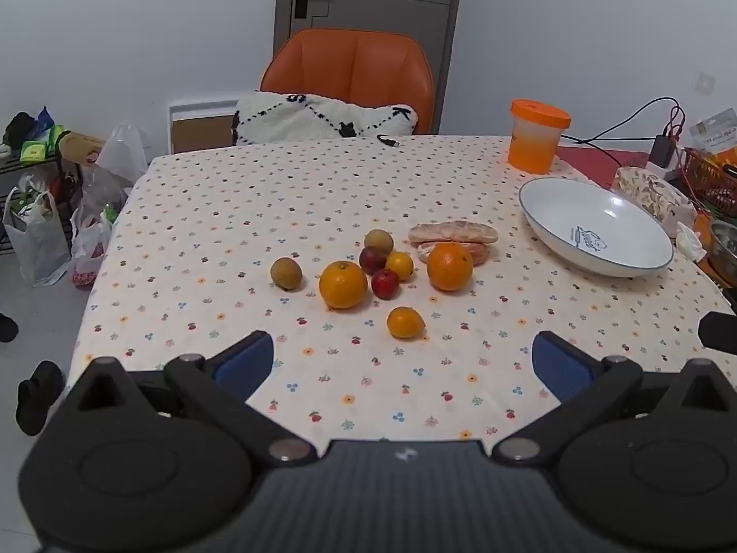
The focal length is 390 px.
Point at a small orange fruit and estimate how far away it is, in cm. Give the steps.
Pixel: (404, 323)
Endpoints: (386, 322), (424, 322)
Size in pixels = 424 - 386 = 38 px
Physical size ≈ 2.8 cm
Depth = focal length · physical size / size in pixels = 390 · 2.8 / 38 = 28.7 cm
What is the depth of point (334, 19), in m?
1.515
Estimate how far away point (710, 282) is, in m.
0.390
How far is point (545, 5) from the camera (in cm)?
118.4
